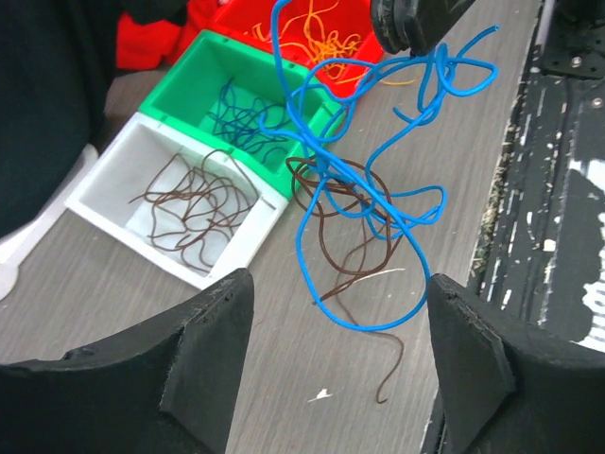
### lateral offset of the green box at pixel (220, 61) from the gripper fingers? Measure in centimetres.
From here, 14.3 cm to the left.

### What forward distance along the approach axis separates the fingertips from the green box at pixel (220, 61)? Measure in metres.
About 0.375 m along the axis.

